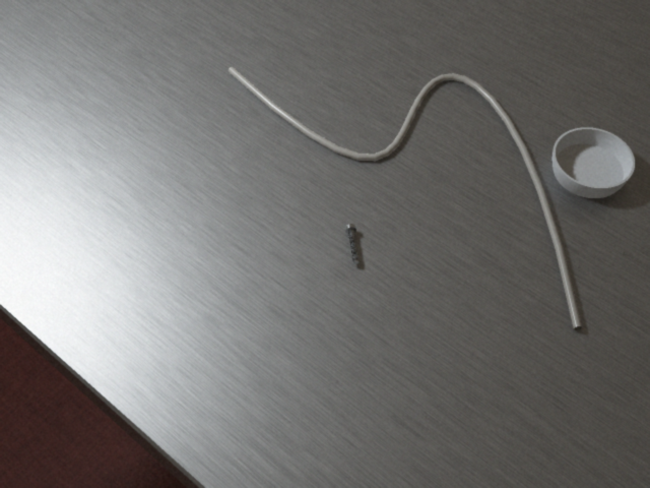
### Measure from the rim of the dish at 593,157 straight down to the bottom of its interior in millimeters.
Roughly 13 mm

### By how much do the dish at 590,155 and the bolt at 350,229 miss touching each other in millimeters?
Roughly 146 mm

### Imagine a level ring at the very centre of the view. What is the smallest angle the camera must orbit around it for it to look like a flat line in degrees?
Roughly 54°

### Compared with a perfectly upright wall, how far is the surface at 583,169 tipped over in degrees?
Roughly 90°

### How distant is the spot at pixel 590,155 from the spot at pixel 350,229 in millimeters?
Roughly 186 mm

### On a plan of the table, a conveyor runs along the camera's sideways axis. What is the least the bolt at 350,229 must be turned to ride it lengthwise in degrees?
Roughly 84°

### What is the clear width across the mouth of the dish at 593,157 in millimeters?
Roughly 53 mm

